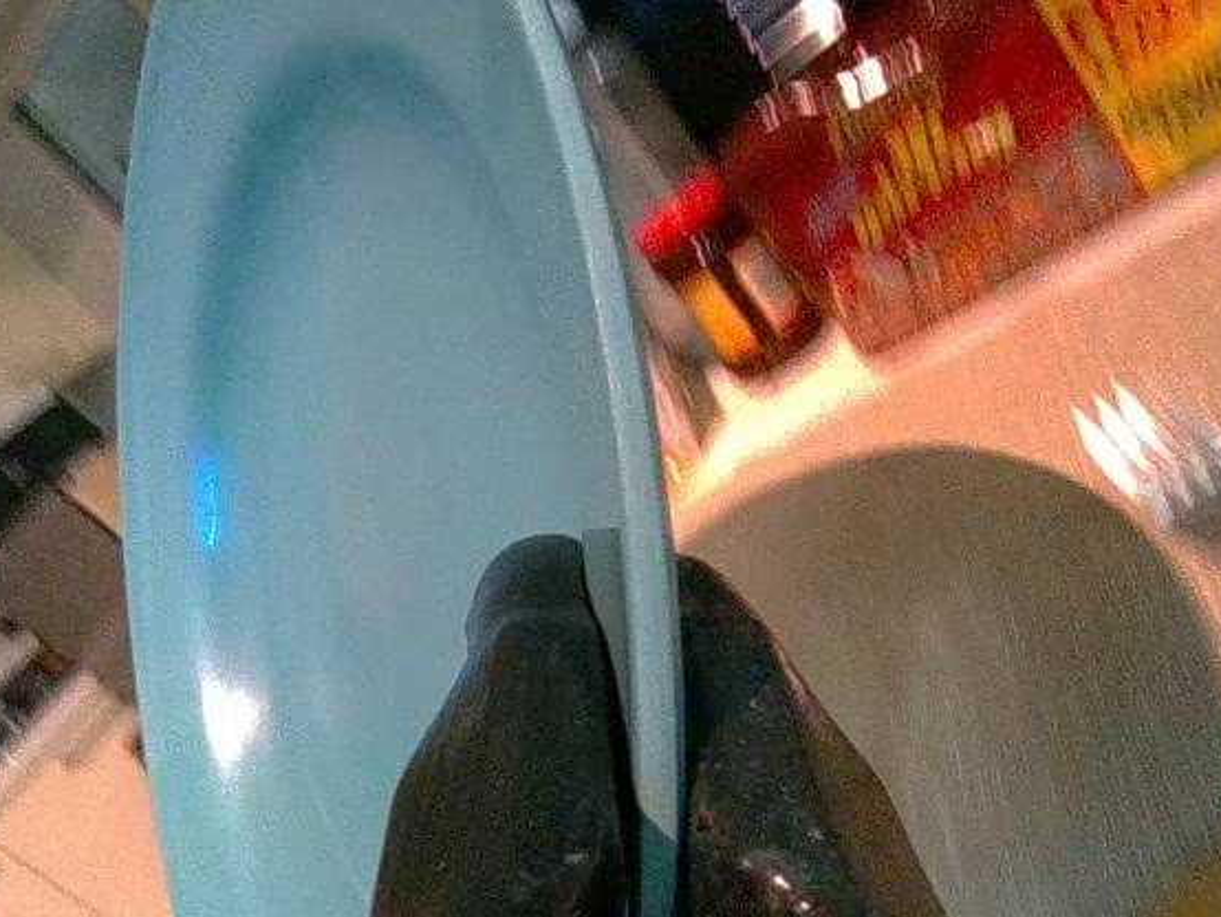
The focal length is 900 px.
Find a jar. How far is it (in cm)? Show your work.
Pixel: (697, 241)
Endpoints: (670, 201), (788, 358)
Apparent span = sqrt((788 - 670)^2 + (358 - 201)^2) = 196 px
Actual span: about 10.2 cm
Depth = focal length * actual span / apparent span = 900 * 10.2 / 196 = 46.8 cm
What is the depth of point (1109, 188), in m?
0.347
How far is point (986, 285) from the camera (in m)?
0.378
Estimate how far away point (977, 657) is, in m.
0.244
